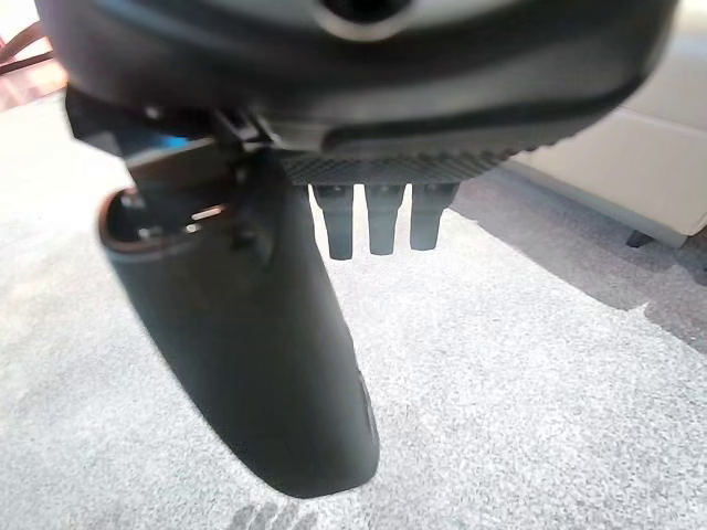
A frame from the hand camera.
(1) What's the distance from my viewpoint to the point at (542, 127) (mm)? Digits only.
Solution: 54
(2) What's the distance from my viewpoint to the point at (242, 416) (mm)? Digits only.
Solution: 73
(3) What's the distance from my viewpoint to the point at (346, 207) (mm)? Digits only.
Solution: 120
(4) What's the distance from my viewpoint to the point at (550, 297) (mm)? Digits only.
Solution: 543
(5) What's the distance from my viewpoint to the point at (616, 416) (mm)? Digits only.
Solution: 403
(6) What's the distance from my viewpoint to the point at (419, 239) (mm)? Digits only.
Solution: 118
